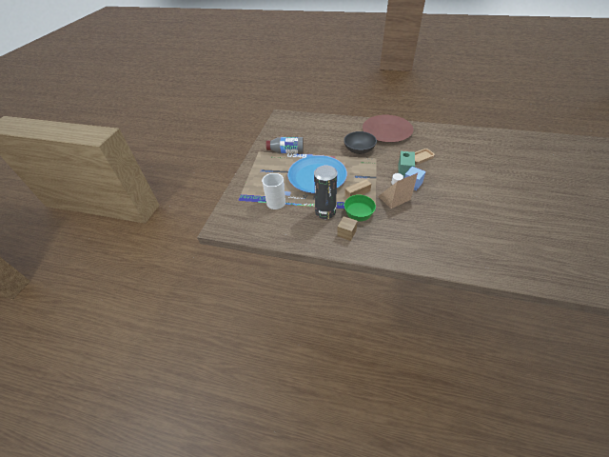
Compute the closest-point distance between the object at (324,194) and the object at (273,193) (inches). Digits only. 3.3
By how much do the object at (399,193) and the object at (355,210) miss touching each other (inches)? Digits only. 1.5
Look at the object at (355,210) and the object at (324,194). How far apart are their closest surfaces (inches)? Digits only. 0.8
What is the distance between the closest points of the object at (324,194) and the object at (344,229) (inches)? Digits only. 1.4
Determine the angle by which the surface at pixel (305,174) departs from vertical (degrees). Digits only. 90
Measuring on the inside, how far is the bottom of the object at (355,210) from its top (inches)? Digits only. 0.9
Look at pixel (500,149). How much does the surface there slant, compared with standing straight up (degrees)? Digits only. 90
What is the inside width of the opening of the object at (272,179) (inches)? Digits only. 1.9
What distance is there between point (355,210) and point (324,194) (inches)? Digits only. 4.6
